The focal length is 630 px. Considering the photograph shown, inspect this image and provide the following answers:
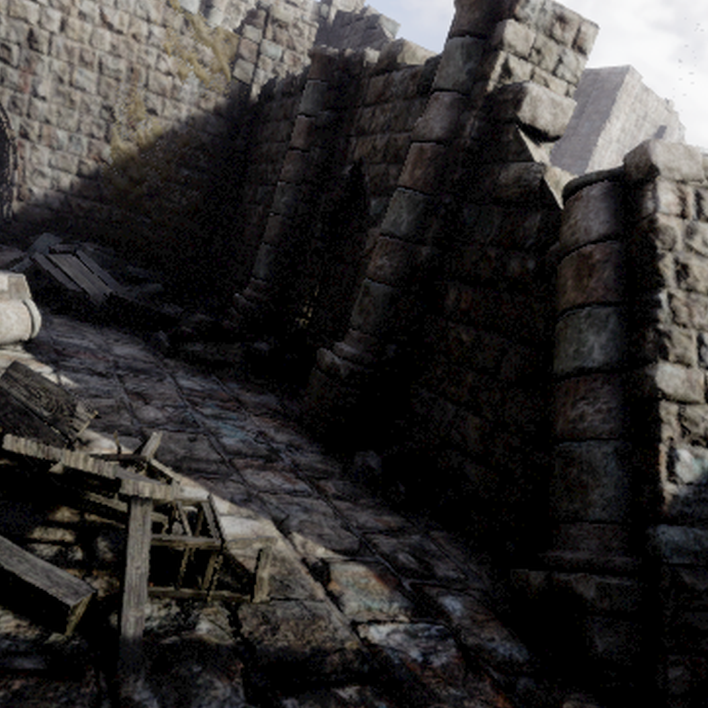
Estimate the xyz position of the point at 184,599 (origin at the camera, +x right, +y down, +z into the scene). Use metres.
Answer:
(-1.21, 1.75, 4.14)

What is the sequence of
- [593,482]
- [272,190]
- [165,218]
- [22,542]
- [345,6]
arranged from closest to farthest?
[22,542], [593,482], [272,190], [165,218], [345,6]

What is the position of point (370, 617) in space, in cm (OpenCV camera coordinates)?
(12, 208, 477)

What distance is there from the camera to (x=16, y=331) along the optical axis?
8674mm

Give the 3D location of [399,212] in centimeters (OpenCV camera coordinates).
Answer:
(53, -183, 902)

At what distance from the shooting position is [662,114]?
118 feet

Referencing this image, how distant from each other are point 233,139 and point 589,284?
43.5 ft

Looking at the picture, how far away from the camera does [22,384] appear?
20.2 ft

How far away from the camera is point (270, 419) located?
957cm

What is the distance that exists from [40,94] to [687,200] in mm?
14320

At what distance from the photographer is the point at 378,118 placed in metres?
11.3

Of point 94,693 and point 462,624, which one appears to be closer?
point 94,693

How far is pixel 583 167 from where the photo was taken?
3309 centimetres

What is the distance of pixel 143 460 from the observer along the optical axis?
5.14 metres

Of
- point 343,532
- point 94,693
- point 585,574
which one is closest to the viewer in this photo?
point 94,693

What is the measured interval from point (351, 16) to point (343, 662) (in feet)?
83.9

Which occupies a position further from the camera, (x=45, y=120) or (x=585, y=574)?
(x=45, y=120)

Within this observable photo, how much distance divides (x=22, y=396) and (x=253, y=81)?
13067mm

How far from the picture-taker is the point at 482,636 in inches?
199

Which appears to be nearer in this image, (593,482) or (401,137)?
(593,482)

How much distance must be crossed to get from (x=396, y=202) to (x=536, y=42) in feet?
7.76

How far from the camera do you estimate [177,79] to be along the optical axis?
16304 mm

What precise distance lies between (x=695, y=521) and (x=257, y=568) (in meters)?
3.52
